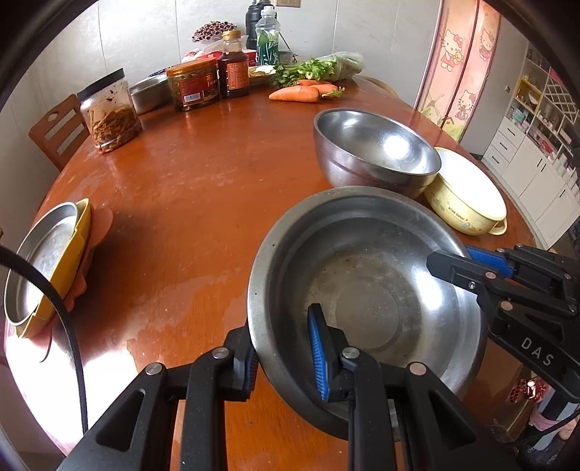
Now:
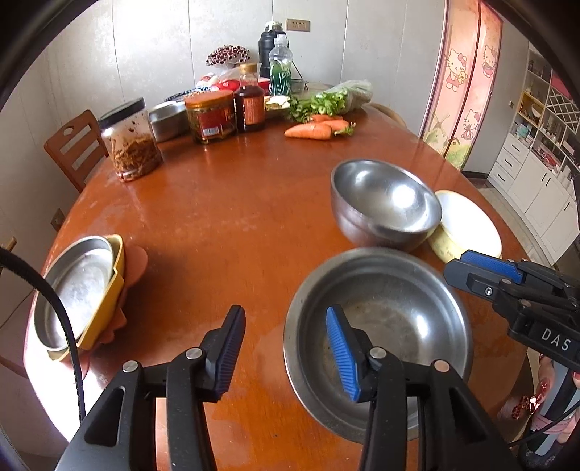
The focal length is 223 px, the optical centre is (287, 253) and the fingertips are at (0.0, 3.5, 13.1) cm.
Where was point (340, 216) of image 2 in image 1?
[326, 161]
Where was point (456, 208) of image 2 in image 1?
[456, 168]
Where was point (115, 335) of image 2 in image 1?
[75, 303]
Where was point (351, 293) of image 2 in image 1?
[339, 242]
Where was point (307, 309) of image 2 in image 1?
[281, 257]
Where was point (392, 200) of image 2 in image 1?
[384, 152]
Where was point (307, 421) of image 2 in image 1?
[289, 407]
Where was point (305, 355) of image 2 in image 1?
[279, 318]
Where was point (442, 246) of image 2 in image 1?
[443, 201]
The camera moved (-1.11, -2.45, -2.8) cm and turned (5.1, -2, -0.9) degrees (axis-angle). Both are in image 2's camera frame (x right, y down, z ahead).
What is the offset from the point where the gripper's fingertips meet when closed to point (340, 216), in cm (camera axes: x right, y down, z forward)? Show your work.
In image 1: (326, 161)
Lens distortion: too large to triangulate
Depth ~ 19.2 cm
Right of the camera = (x - centre x) * depth / focal length = (340 - 287) * 19.2 / 223 = 4.6 cm
Down from the camera = (y - centre y) * depth / focal length = (216 - 253) * 19.2 / 223 = -3.2 cm
From the fingertips = (right, down, depth) - fingertips = (4.6, -3.2, 19.2) - (0.0, 3.5, 13.1) = (4.6, -6.7, 6.1) cm
Between the fingers? no
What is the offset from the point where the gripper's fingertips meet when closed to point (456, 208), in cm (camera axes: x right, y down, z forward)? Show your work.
In image 1: (456, 168)
Lens distortion: too large to triangulate
Depth ~ 23.2 cm
Right of the camera ~ 22.7 cm
Down from the camera ~ -6.0 cm
From the fingertips = (right, down, depth) - fingertips = (22.7, -6.0, 23.2) - (0.0, 3.5, 13.1) = (22.7, -9.5, 10.1) cm
Between the fingers? no
